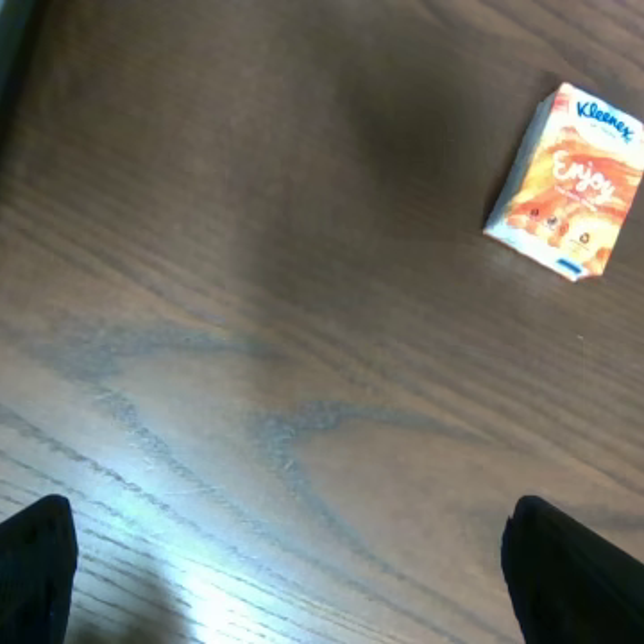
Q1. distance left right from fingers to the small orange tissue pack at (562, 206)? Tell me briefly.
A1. 0.118 m right, roughly.

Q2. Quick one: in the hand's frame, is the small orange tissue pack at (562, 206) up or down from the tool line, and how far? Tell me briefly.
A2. About 0.008 m up.

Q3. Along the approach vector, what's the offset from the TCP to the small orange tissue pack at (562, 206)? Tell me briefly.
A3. Roughly 0.174 m.

